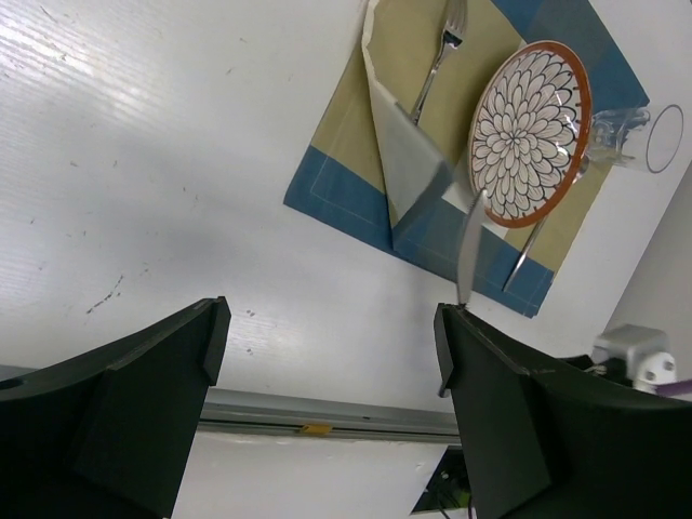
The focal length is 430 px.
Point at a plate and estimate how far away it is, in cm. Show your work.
Position in the image: (532, 118)
Endpoints: (499, 224), (559, 43)
Size in pixels = √((559 - 499)² + (224 - 43)²) = 191 px
Real size ≈ 20.4 cm
Distance from the camera = focal length · real size / size in pixels = 430 · 20.4 / 191 = 45.9 cm
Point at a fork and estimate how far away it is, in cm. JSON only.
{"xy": [457, 32], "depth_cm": 41.6}
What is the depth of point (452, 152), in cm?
46.8
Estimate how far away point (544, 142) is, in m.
0.527
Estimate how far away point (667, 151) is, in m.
0.538
